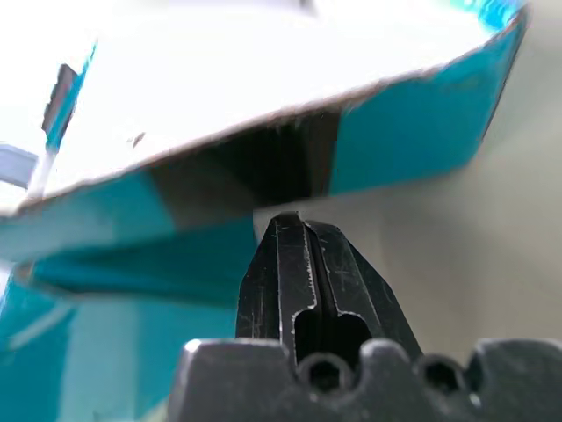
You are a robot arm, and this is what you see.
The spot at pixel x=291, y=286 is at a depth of 6 centimeters.
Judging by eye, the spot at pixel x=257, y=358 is 5 centimeters from the camera.
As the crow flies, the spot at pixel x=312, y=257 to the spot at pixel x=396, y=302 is 2 centimeters.
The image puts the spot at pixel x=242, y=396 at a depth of 4 centimeters.
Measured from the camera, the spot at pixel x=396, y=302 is 6 centimeters away.
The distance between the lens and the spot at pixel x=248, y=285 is 7 centimeters.
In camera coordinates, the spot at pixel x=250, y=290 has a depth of 7 centimeters.
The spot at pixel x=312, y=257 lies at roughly 7 centimeters from the camera.
